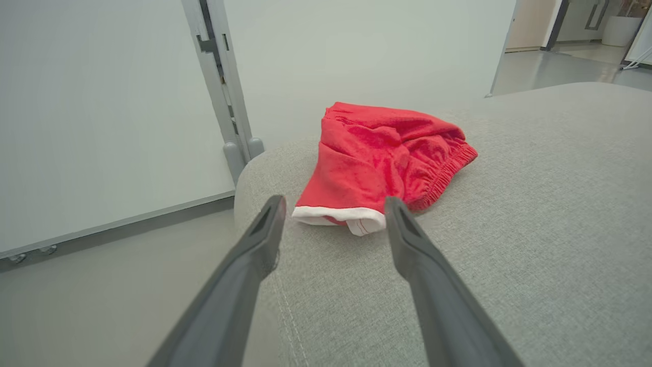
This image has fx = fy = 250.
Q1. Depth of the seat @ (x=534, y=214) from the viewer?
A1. 24.0 centimeters

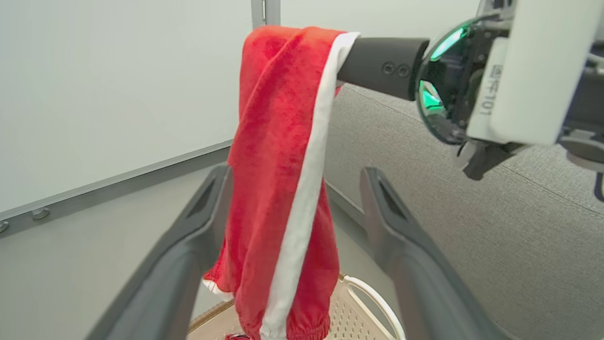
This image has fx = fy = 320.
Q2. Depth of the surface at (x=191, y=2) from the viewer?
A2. 66.7 centimeters

